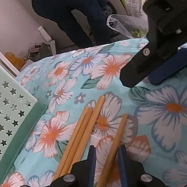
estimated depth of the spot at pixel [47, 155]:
15 centimeters
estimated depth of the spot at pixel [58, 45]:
219 centimeters
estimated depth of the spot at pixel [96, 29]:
117 centimeters
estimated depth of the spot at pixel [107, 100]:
16 centimeters
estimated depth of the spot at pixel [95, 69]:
21 centimeters
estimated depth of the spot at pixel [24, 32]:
191 centimeters
